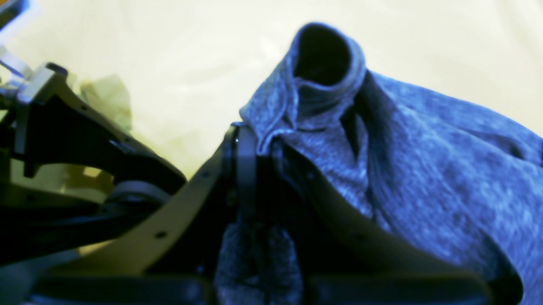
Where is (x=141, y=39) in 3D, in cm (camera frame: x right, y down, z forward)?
(-9.0, -7.9, 16.1)

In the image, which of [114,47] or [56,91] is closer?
[56,91]

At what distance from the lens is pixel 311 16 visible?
0.153 metres

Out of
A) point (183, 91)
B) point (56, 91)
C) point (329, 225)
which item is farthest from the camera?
point (183, 91)

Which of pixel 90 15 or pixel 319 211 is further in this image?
pixel 90 15

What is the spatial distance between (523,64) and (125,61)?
0.849 ft

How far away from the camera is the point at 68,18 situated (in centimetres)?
16.3

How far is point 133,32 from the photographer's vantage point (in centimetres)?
16.1

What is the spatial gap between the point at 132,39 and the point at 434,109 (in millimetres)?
208

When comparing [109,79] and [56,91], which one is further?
[109,79]

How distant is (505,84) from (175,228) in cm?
19.9

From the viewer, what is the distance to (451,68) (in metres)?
0.145

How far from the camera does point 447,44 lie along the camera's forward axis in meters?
0.145

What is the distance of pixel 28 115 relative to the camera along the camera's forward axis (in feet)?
0.351

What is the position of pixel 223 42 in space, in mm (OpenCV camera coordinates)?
(-32, -75, 158)

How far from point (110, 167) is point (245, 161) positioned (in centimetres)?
9.7

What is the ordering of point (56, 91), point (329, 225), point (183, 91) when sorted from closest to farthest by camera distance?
1. point (329, 225)
2. point (56, 91)
3. point (183, 91)

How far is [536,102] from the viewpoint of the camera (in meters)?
0.140

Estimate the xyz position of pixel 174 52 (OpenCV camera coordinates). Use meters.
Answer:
(-0.066, -0.069, 0.160)

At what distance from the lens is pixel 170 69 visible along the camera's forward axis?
16.0 centimetres

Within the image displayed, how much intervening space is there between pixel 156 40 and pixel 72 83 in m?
0.069

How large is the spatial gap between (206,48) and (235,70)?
0.081ft

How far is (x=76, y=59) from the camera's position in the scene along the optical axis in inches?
6.43
